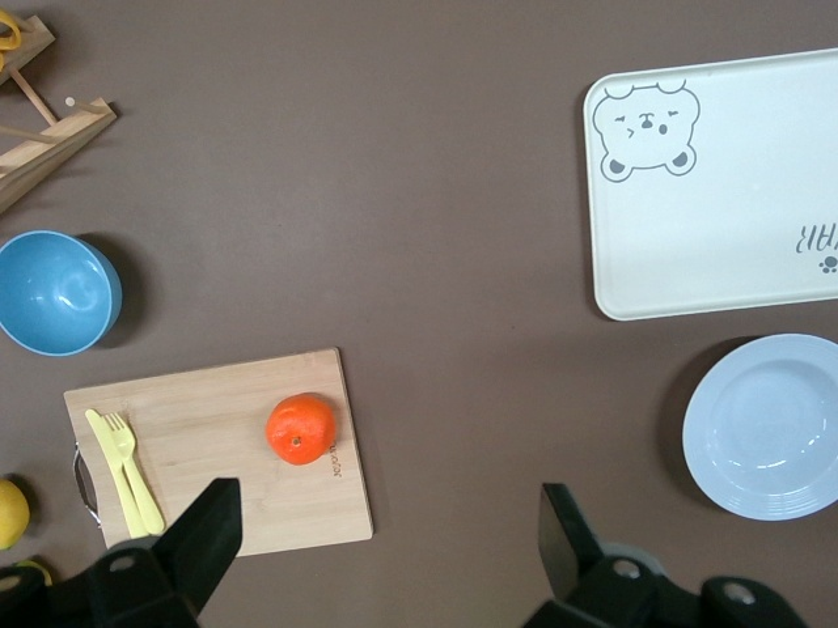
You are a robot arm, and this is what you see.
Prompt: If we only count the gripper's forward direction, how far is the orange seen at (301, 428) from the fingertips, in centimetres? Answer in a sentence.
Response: Only counting the approach direction, the orange seen at (301, 428) is forward of the fingertip plane by 36.3 centimetres.

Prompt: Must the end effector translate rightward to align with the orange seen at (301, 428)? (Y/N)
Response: N

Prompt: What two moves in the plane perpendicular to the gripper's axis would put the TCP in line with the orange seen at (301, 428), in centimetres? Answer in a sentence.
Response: The in-plane displacement from the gripper axis to the orange seen at (301, 428) amounts to 11.8 centimetres left and 8.5 centimetres down.

